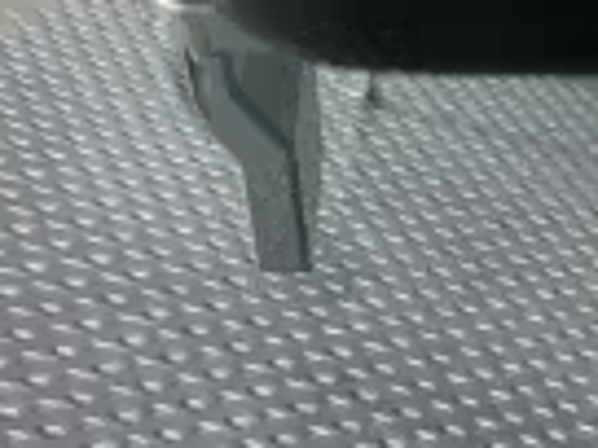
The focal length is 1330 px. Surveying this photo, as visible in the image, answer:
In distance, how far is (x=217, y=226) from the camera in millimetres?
656

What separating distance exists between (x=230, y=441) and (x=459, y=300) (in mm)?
144

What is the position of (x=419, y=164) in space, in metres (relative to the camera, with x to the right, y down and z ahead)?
(0.065, -0.032, 0.721)

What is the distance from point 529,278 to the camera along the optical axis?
65.2 centimetres

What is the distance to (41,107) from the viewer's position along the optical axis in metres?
0.717

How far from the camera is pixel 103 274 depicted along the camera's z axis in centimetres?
61.5

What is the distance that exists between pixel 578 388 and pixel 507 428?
0.151 feet

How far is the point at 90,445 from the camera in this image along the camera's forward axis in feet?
1.747

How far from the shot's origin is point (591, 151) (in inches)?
29.73

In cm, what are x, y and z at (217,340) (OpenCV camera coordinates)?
(-3.5, 5.0, 59.0)

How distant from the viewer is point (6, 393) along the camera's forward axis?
1.805 feet

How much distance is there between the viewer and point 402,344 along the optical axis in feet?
1.973

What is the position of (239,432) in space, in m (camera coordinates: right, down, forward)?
(-0.023, 0.084, 0.547)

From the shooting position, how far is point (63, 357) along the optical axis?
569 mm
